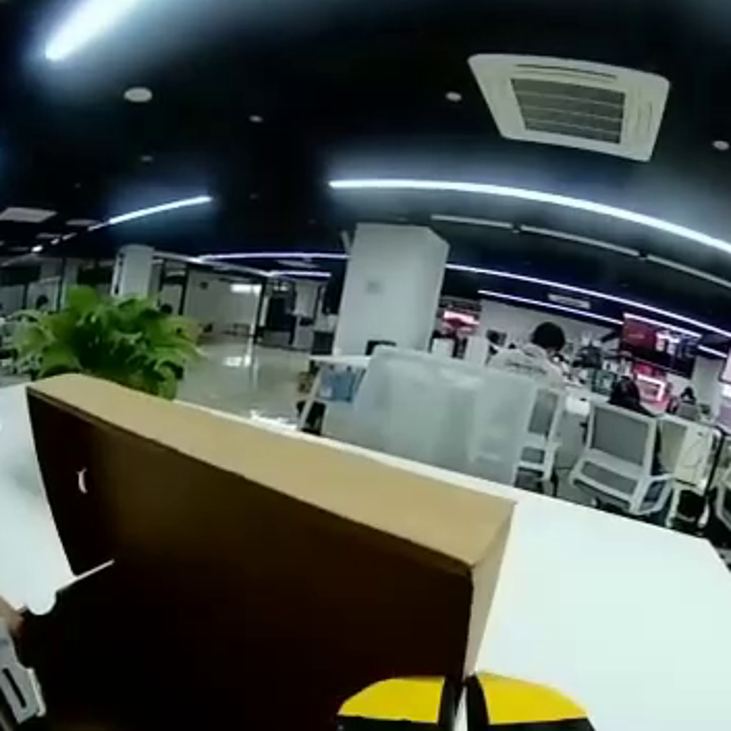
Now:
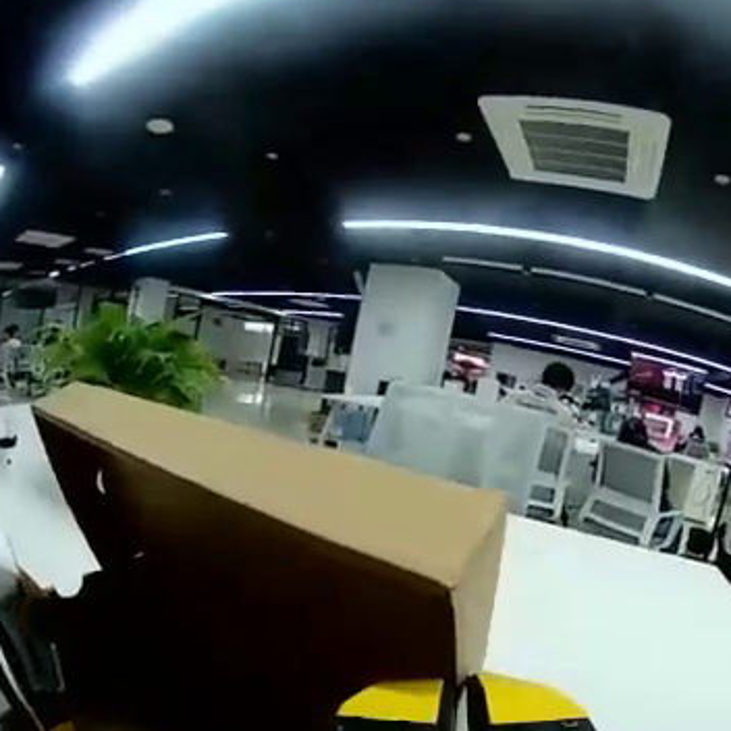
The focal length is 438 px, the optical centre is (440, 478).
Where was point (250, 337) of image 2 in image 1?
[237, 299]
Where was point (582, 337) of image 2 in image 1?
[573, 296]
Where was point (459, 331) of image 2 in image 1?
[449, 289]
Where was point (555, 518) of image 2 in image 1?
[544, 479]
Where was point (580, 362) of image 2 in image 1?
[571, 320]
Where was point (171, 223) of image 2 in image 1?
[153, 189]
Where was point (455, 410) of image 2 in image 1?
[444, 371]
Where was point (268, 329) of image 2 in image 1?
[256, 290]
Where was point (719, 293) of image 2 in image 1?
[714, 257]
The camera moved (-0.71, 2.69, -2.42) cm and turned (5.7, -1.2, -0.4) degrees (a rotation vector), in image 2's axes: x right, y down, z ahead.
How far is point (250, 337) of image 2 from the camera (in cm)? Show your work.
In image 1: (237, 299)
Lens distortion: too large to triangulate
Estimated depth ≈ 481.6 cm
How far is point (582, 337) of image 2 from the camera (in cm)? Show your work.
In image 1: (573, 296)
Lens distortion: too large to triangulate
Estimated depth ≈ 453.7 cm
